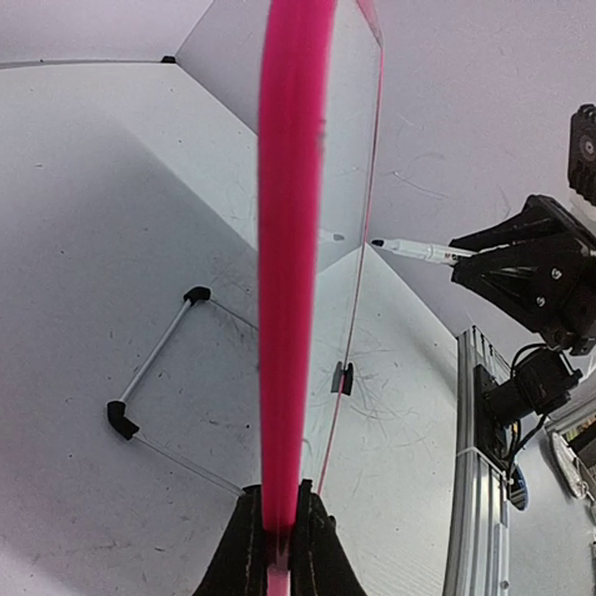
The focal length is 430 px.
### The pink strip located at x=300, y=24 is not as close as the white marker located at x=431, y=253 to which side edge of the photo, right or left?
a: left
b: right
b

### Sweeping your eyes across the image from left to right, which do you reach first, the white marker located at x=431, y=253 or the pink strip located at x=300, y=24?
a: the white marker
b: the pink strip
b

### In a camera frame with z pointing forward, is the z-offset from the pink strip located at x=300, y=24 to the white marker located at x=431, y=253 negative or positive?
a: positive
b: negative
a

